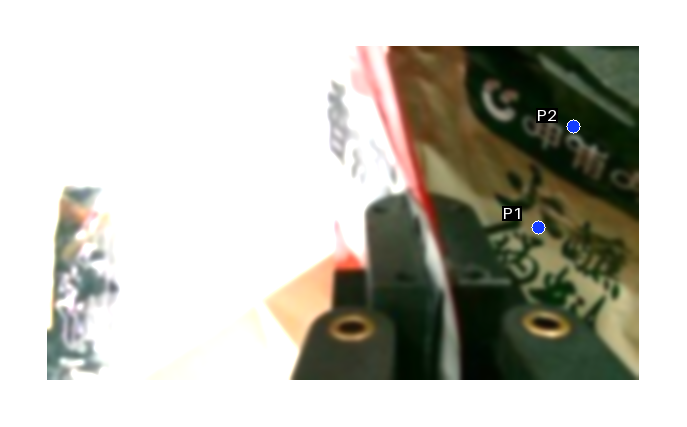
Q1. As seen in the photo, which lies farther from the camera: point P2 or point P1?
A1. Point P1.

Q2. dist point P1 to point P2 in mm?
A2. 37 millimeters.

